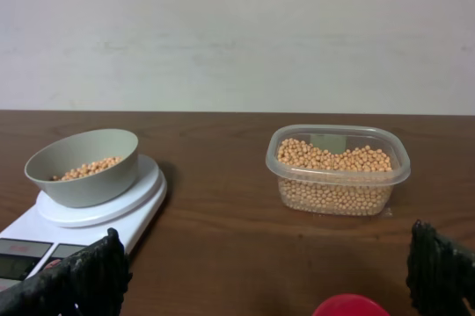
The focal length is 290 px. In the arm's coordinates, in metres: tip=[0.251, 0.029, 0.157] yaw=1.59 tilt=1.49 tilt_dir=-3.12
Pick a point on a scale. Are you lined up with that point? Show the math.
Scale: pixel (55, 229)
Where the gripper would land if lowered straight down: below the picture
Error right in the picture ≈ -0.237 m
Error up in the picture ≈ 0.168 m
Picture right, in the arm's axes = (cos(yaw), sin(yaw)) = (cos(1.59), sin(1.59)) = (-0.019, 1.000)
Picture up, in the arm's axes = (-sin(yaw), cos(yaw)) = (-1.000, -0.019)
Move = error right × picture right + error up × picture up = -0.237 × (-0.019, 1.000) + 0.168 × (-1.000, -0.019) = (-0.163, -0.240) m
New position = tip + move = (0.251, 0.029) + (-0.163, -0.240) = (0.088, -0.211) m
Distance to move = √((-0.163)² + (-0.240)²) = 0.290 m
Lined up (within 0.02 m)? 0.290 ≥ 0.02, so no
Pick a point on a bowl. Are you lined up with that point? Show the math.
Bowl: pixel (94, 145)
Where the gripper would land if lowered straight down: below the picture
Error right in the picture ≈ -0.228 m
Error up in the picture ≈ 0.268 m
Picture right, in the arm's axes = (cos(yaw), sin(yaw)) = (cos(1.59), sin(1.59)) = (-0.019, 1.000)
Picture up, in the arm's axes = (-sin(yaw), cos(yaw)) = (-1.000, -0.019)
Move = error right × picture right + error up × picture up = -0.228 × (-0.019, 1.000) + 0.268 × (-1.000, -0.019) = (-0.264, -0.233) m
New position = tip + move = (0.251, 0.029) + (-0.264, -0.233) = (-0.013, -0.204) m
Distance to move = √((-0.264)² + (-0.233)²) = 0.352 m
Lined up (within 0.02 m)? 0.352 ≥ 0.02, so no
